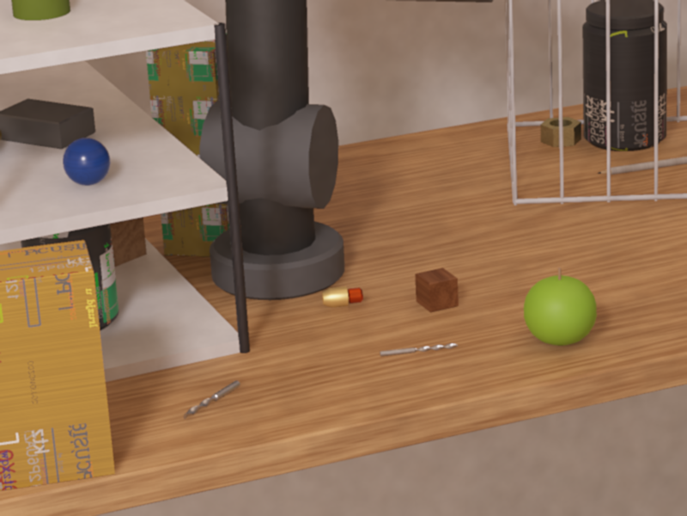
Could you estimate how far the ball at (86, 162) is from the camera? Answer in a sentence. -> In this image, the depth of the ball at (86, 162) is roughly 1.71 m.
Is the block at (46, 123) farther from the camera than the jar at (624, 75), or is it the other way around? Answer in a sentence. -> Measured from the camera, the farther of the block at (46, 123) and the jar at (624, 75) is the jar.
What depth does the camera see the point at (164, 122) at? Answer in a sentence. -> The camera is separated from the point at (164, 122) by 1.93 m.
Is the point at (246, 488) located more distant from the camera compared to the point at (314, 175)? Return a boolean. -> true
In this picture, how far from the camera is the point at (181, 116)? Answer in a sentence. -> The point at (181, 116) has a depth from the camera of 1.93 m.
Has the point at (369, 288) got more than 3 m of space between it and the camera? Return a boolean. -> false
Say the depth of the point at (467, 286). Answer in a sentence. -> In camera coordinates, the point at (467, 286) has a depth of 1.88 m.
